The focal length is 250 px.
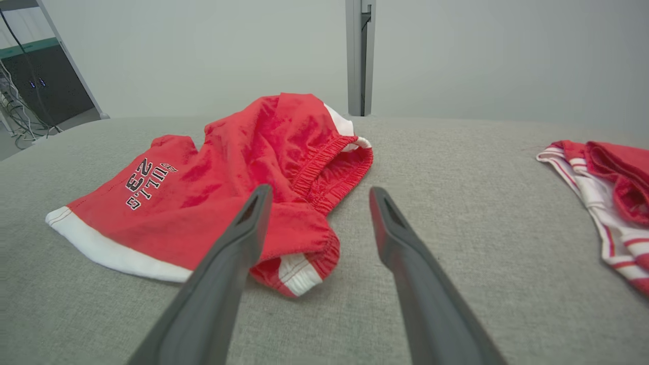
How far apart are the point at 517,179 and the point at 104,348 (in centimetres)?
35.2

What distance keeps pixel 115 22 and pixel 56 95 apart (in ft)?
3.929

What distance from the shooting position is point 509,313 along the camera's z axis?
5.50 inches

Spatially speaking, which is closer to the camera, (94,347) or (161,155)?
(94,347)

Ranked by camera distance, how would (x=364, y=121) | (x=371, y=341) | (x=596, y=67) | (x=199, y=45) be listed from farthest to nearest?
1. (x=199, y=45)
2. (x=596, y=67)
3. (x=364, y=121)
4. (x=371, y=341)

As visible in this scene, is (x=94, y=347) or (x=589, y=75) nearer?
(x=94, y=347)

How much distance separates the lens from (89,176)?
0.300m

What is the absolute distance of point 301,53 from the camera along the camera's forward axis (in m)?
0.641

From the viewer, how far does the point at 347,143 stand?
0.239 meters

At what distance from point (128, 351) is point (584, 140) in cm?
49.6

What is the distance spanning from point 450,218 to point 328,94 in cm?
56.6

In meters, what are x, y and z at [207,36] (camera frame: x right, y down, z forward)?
(-0.323, -0.394, 0.672)

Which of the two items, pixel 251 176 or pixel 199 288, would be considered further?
pixel 251 176

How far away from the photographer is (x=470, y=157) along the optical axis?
0.882ft

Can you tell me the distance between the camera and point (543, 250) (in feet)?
0.557

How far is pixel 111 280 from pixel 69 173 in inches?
9.45

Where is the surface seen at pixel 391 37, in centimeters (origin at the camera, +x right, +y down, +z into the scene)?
(15.7, -33.2, 57.2)

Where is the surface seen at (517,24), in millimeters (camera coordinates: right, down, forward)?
(407, -325, 499)

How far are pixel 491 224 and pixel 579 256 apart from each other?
58 millimetres

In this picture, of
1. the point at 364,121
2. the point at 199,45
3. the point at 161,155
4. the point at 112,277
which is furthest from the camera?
the point at 199,45

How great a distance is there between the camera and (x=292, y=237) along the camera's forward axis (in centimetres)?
14.2

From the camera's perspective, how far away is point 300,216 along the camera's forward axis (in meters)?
0.151

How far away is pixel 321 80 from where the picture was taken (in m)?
0.670
